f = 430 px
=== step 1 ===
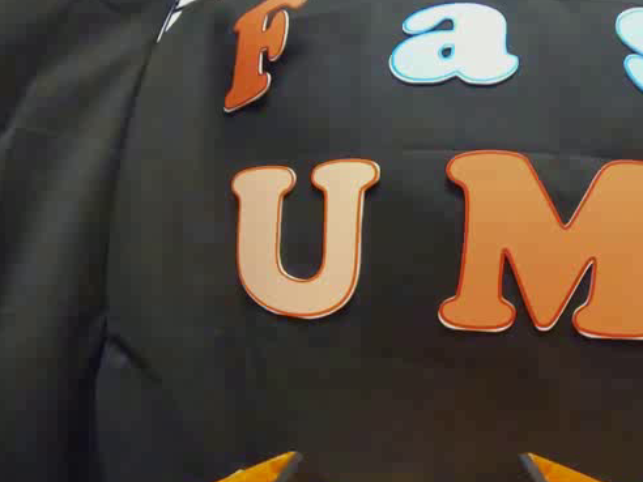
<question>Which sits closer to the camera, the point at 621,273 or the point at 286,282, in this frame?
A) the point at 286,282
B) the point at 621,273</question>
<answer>B</answer>
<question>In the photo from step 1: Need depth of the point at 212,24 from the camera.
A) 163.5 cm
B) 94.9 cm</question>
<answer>B</answer>
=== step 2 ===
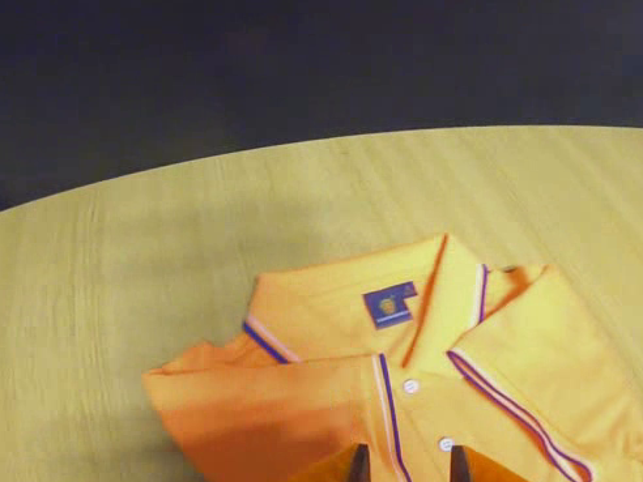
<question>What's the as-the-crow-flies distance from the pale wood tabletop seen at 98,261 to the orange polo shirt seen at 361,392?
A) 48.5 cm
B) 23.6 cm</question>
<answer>B</answer>
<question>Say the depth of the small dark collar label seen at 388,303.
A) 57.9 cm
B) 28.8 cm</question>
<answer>B</answer>
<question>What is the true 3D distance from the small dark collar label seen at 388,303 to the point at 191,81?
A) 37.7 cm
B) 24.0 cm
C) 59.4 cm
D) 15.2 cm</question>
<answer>B</answer>
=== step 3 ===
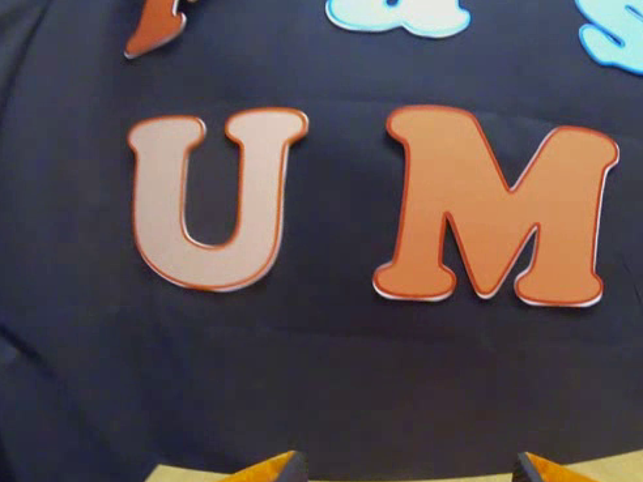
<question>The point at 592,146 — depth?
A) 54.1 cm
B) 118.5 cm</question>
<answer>A</answer>
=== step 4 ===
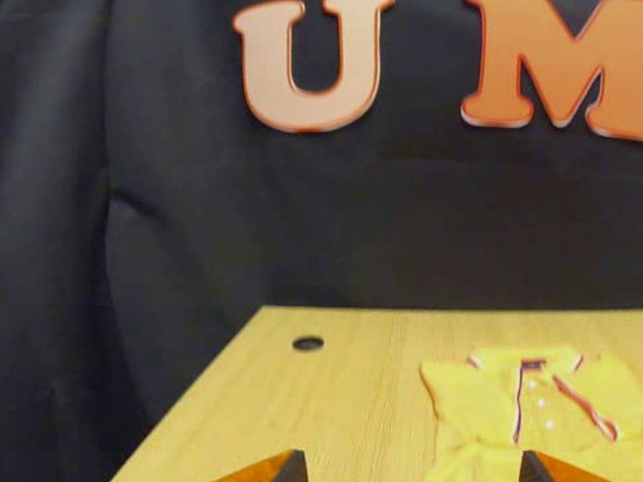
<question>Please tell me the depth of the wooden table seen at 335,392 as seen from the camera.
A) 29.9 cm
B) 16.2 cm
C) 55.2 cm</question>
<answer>C</answer>
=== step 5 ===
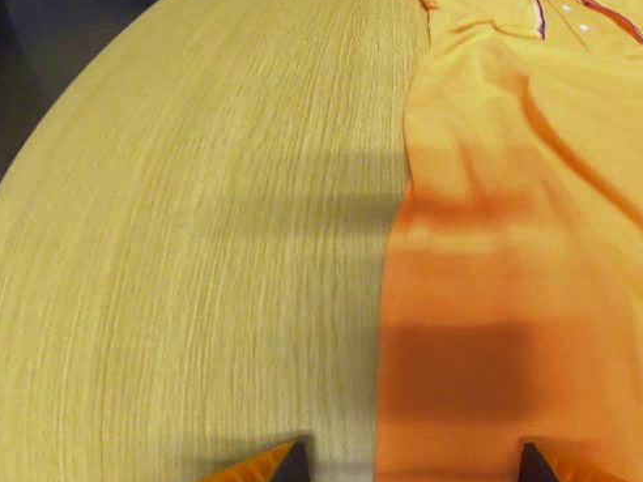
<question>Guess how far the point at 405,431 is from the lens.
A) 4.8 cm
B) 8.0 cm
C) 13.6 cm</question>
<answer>C</answer>
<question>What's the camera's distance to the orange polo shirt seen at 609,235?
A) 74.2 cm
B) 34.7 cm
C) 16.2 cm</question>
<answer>C</answer>
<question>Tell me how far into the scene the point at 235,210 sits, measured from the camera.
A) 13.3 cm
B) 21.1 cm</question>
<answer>B</answer>
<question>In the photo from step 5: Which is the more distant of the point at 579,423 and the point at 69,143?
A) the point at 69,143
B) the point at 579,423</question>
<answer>A</answer>
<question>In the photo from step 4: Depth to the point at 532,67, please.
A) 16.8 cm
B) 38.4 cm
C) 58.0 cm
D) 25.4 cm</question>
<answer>C</answer>
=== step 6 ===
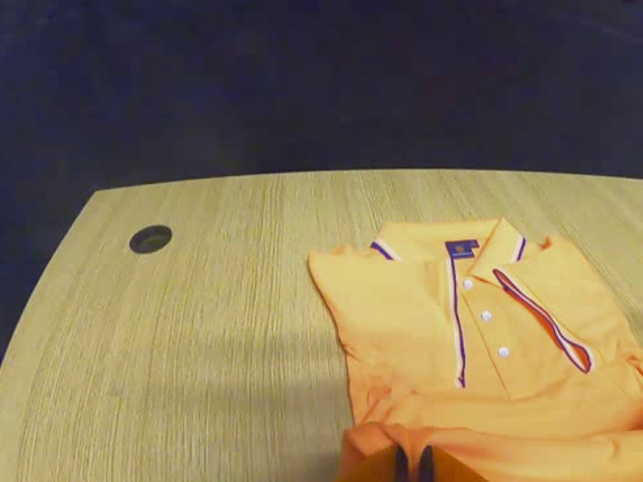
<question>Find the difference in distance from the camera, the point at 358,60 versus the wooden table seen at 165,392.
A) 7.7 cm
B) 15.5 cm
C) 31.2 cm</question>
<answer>B</answer>
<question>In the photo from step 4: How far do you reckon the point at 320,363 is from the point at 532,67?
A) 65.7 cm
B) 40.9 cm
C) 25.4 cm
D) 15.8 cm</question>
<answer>A</answer>
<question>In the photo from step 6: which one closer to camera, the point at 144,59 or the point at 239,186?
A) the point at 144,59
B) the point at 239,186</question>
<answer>A</answer>
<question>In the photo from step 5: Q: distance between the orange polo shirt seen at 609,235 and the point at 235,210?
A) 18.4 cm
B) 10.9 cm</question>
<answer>A</answer>
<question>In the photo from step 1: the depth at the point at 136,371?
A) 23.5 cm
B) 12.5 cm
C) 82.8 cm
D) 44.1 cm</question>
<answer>C</answer>
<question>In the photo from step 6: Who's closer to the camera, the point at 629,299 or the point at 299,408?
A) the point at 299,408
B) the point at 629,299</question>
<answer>A</answer>
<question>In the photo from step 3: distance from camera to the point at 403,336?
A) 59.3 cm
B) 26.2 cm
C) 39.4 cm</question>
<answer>A</answer>
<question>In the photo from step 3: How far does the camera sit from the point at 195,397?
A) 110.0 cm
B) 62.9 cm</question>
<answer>B</answer>
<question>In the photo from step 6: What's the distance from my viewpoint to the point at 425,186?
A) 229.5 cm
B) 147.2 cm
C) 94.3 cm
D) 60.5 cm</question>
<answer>D</answer>
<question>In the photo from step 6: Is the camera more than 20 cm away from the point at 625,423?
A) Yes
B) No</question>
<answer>A</answer>
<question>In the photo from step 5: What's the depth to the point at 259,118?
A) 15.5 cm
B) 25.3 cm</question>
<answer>B</answer>
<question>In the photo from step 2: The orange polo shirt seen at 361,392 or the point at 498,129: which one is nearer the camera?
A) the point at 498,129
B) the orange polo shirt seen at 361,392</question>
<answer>B</answer>
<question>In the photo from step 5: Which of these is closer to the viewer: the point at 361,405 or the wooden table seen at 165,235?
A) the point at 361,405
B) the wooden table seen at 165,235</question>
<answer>A</answer>
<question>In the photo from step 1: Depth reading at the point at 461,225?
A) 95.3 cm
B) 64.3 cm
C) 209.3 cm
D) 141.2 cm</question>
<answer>B</answer>
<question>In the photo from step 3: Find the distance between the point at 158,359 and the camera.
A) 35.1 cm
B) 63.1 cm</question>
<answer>B</answer>
